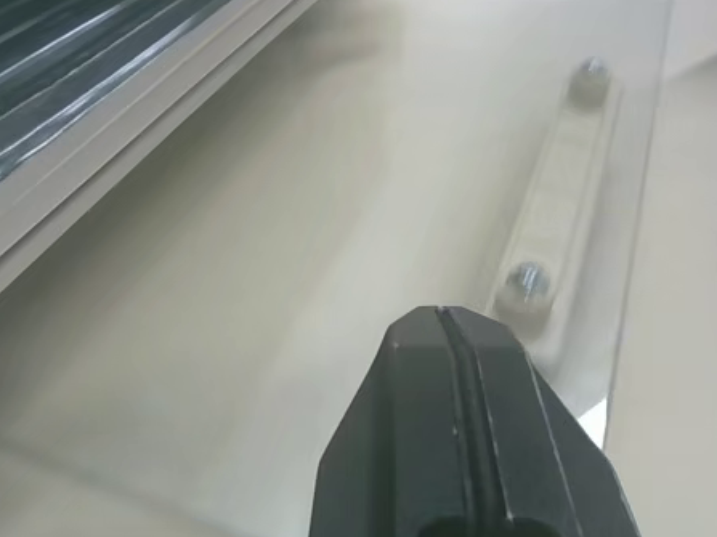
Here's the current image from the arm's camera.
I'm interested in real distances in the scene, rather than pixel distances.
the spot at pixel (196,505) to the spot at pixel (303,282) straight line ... 0.07 meters
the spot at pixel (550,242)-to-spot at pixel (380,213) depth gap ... 0.03 meters
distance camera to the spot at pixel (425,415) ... 0.06 meters
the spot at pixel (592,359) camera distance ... 0.16 meters
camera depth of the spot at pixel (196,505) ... 0.14 meters
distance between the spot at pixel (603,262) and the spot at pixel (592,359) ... 0.04 meters
